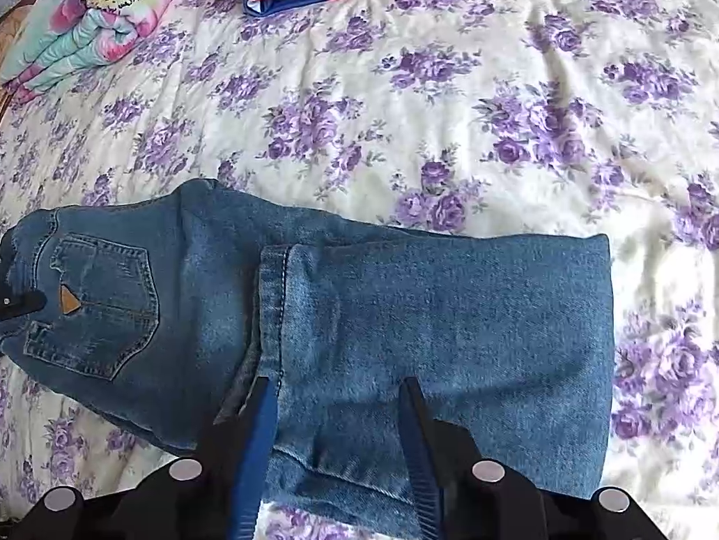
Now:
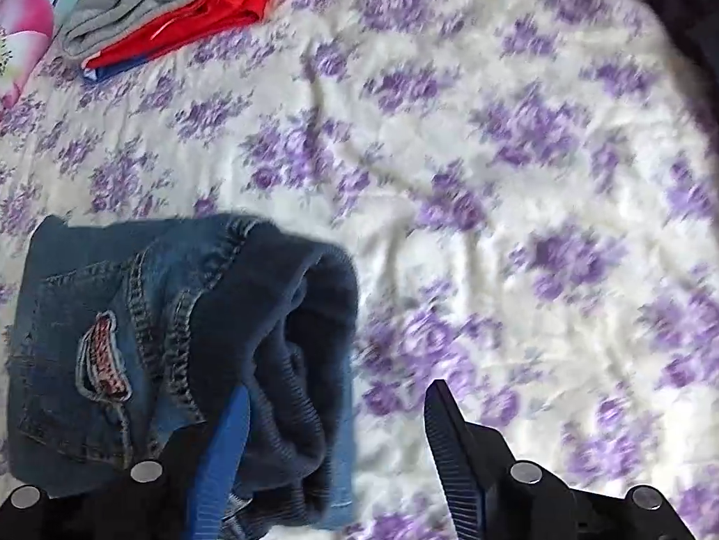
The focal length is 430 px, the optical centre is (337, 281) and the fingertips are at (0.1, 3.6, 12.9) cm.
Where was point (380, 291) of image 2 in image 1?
[636, 302]
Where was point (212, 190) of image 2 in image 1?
[444, 153]
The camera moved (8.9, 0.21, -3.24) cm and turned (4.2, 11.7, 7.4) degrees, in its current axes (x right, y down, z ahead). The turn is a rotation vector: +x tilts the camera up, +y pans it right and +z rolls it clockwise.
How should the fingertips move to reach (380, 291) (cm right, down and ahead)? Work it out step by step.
In image 1: (636, 302)
Lens distortion: too large to triangulate
Depth ~ 23.3 cm
Right of the camera = (x - centre x) * depth / focal length = (380 - 337) * 23.3 / 430 = 2.3 cm
Down from the camera = (y - centre y) * depth / focal length = (291 - 281) * 23.3 / 430 = 0.5 cm
From the fingertips = (right, down, depth) - fingertips = (2.3, 0.5, 23.3) - (0.1, 3.6, 12.9) = (2.2, -3.1, 10.4) cm
If I closed now, would that point be between the fingertips? no
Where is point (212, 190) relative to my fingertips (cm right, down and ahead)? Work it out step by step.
In image 1: (444, 153)
Lens distortion: too large to triangulate
Depth ~ 28.2 cm
Right of the camera ~ -8.6 cm
Down from the camera ~ -6.2 cm
From the fingertips = (right, down, depth) - fingertips = (-8.6, -6.2, 28.2) - (0.1, 3.6, 12.9) = (-8.7, -9.8, 15.3) cm
If I closed now, would that point be between the fingertips? no
